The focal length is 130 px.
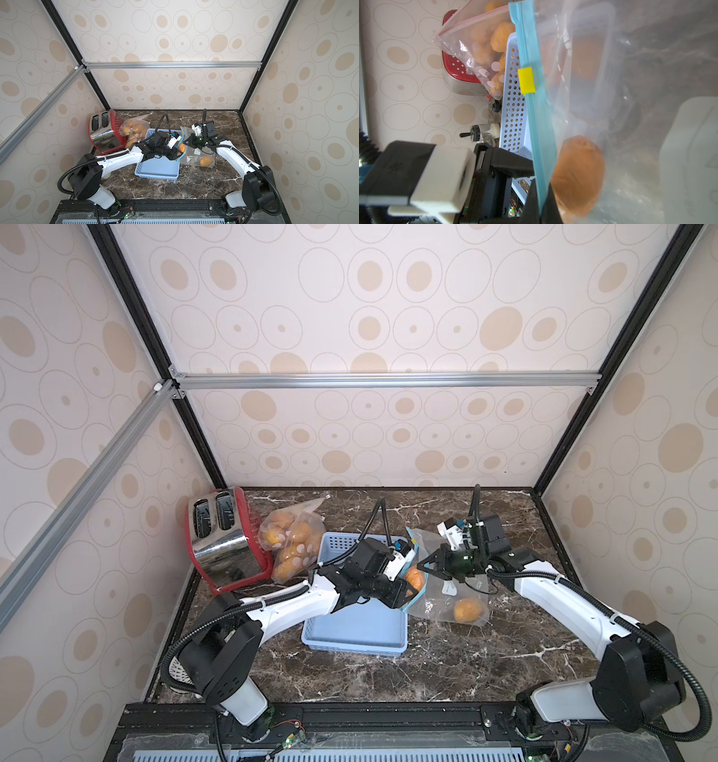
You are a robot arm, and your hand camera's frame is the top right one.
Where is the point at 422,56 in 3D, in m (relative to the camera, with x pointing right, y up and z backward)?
(-0.478, 0.214, -0.540)

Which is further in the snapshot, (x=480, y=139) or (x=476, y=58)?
(x=480, y=139)

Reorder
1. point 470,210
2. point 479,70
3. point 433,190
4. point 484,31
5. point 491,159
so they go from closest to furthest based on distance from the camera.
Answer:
point 433,190
point 470,210
point 491,159
point 484,31
point 479,70

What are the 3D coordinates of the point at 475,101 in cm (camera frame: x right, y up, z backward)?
(-33.5, 5.3, -69.5)

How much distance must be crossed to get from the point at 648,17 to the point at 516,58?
26.6 cm

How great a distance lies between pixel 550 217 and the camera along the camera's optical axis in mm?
64

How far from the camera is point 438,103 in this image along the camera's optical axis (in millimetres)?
600

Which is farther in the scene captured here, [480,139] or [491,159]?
[480,139]

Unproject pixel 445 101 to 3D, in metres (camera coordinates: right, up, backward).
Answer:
(-0.432, 0.047, -0.616)

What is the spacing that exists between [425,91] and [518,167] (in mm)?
636

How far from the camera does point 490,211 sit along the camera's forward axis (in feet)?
0.449

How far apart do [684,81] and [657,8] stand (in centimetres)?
9.6

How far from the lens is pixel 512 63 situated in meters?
0.337

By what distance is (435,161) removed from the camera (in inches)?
3.15

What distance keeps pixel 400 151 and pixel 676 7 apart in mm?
296

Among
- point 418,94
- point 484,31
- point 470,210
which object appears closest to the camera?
point 470,210

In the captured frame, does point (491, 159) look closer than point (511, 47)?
Yes

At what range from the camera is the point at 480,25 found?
0.993 ft

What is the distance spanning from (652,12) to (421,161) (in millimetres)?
284

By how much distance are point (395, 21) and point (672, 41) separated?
0.796 m

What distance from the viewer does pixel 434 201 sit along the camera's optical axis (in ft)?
0.229

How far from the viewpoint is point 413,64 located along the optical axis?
0.530m

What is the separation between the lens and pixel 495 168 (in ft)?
0.505
